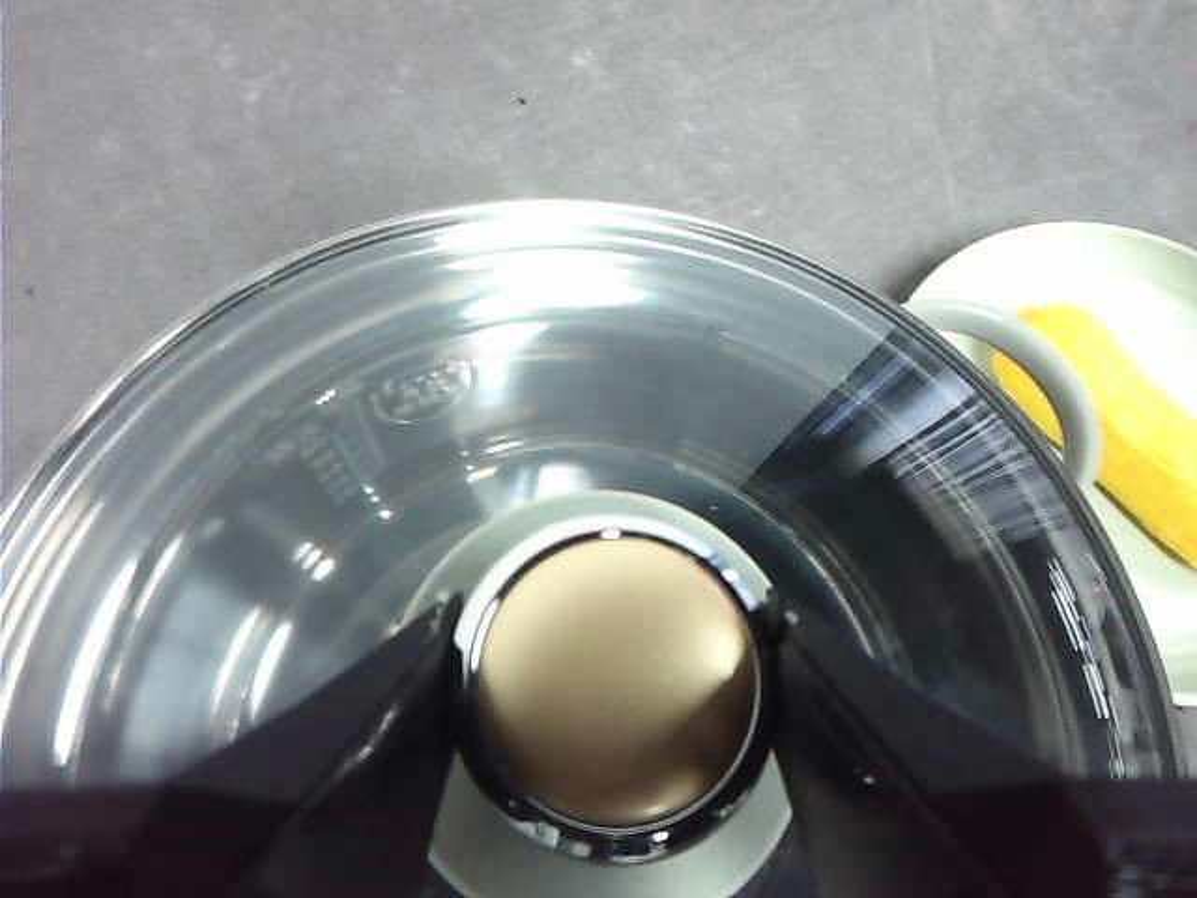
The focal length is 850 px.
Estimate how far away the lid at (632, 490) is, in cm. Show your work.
Real size: about 22.5 cm
Edge pixels: (16, 498), (1069, 486)
Size in the image = sqrt((1069 - 16)^2 + (498 - 486)^2) = 1053 px
Depth = focal length * real size / size in the image = 850 * 22.5 / 1053 = 18.2 cm
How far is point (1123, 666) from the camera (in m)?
0.185
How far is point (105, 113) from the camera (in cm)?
39.2
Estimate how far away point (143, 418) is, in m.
0.182
